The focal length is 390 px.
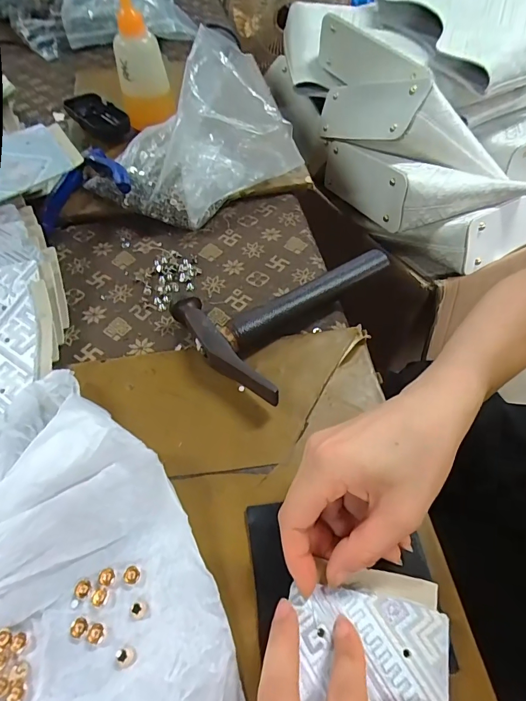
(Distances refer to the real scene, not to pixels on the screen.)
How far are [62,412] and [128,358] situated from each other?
0.102 meters

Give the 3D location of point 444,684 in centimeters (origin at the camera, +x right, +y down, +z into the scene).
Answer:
(9.7, 17.9, 20.8)

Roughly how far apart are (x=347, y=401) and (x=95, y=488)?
0.630ft

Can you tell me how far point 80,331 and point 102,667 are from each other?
0.261 meters

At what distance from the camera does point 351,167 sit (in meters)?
0.696

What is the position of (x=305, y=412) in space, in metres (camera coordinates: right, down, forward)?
(0.034, 0.049, 0.308)

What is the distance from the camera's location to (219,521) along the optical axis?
26.2cm

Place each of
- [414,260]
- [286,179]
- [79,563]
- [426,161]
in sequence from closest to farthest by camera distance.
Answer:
[79,563], [286,179], [426,161], [414,260]

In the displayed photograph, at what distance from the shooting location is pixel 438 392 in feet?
0.787

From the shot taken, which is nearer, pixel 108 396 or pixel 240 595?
pixel 240 595

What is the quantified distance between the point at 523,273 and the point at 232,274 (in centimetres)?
27.2

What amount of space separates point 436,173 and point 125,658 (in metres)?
0.672

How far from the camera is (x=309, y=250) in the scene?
1.396ft

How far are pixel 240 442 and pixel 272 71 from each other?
96.1 centimetres

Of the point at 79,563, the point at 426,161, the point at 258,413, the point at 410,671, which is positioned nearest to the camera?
the point at 410,671

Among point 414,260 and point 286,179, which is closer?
point 286,179

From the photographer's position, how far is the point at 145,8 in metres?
0.635

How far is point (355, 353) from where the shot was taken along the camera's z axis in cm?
33.8

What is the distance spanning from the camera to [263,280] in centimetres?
40.2

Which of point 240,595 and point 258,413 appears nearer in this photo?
point 240,595

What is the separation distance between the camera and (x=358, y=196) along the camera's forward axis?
0.697 m

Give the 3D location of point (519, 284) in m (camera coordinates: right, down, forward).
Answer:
(0.221, -0.057, 0.335)

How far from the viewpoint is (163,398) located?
0.317 m
